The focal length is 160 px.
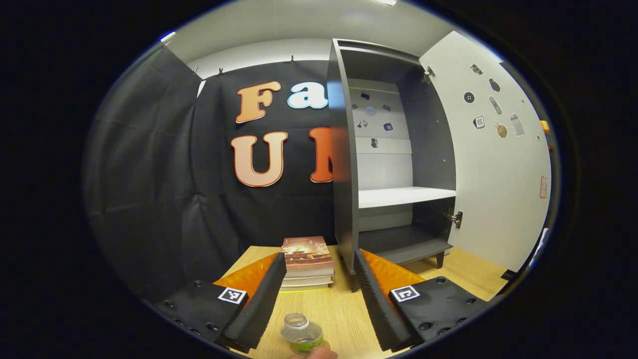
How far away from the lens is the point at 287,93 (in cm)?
77.6

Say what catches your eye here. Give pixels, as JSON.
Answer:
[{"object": "cabinet", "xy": [344, 164]}, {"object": "bottle", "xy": [300, 339]}, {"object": "desk", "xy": [339, 312]}]

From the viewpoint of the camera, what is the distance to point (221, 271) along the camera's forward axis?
0.693 meters

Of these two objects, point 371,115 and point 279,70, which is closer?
point 371,115

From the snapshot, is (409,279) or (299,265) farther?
(299,265)

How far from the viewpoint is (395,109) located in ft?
2.064

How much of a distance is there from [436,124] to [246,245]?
1163 millimetres

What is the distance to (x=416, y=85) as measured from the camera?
0.474 meters

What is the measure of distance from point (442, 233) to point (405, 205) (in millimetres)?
235

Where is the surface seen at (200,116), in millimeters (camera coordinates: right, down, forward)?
(-699, -426, 682)

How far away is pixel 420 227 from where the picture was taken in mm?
557

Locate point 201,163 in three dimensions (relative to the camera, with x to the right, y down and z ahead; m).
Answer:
(-0.648, -0.105, 0.709)

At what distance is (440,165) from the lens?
0.448m

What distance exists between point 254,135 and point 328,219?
2.042 ft

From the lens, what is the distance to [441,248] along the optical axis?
35.2cm

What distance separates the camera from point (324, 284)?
1.397 ft

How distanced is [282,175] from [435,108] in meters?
0.756

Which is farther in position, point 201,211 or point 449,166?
point 201,211
